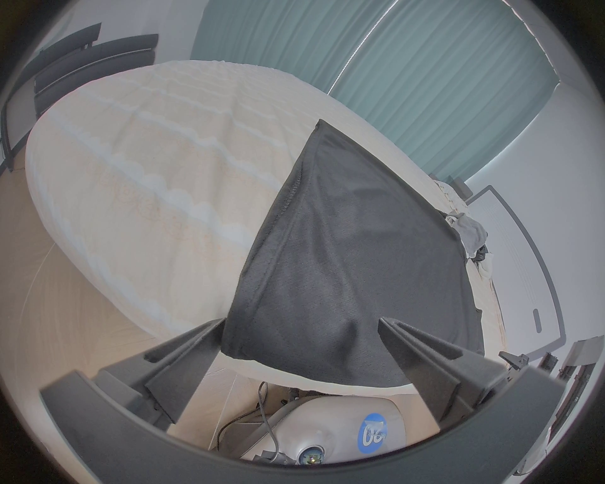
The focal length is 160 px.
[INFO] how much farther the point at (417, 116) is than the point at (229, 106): 87.6 centimeters.
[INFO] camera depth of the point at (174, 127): 13.1 centimeters.
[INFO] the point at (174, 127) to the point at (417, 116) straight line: 185.7 centimeters.
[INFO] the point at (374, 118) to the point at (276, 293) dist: 176.7 centimeters.
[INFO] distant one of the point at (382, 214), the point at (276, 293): The point at (382, 214).
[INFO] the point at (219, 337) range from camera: 7.9 centimeters.
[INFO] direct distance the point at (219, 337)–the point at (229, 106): 29.7 centimeters.
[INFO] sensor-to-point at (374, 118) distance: 121.8 centimeters.
